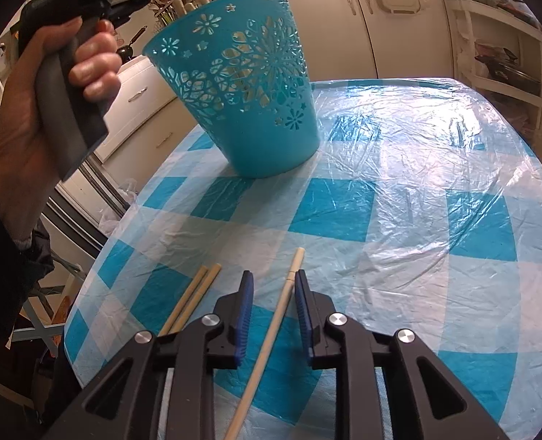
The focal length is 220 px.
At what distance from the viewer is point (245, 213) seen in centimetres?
18.9

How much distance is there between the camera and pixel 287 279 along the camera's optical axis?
0.137m

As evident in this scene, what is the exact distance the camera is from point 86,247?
0.381 metres

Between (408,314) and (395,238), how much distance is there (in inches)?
1.98

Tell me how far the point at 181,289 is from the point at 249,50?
184mm

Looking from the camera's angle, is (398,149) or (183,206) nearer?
(398,149)

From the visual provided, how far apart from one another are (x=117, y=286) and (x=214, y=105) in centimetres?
20.6

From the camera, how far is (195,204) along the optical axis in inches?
8.85

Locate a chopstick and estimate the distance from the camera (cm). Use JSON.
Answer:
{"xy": [271, 331], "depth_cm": 11.7}

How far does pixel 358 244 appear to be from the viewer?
13.4cm

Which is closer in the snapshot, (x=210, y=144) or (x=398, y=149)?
(x=398, y=149)

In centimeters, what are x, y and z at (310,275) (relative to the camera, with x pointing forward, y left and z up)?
(13.3, -2.4, -3.4)

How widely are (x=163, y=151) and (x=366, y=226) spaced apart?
1.316 m

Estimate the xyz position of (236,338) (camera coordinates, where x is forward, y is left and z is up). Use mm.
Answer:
(74, 13, -44)

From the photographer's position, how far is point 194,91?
141 millimetres

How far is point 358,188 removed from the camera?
0.532 feet

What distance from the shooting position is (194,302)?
0.483ft

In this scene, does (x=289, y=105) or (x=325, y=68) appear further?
(x=325, y=68)
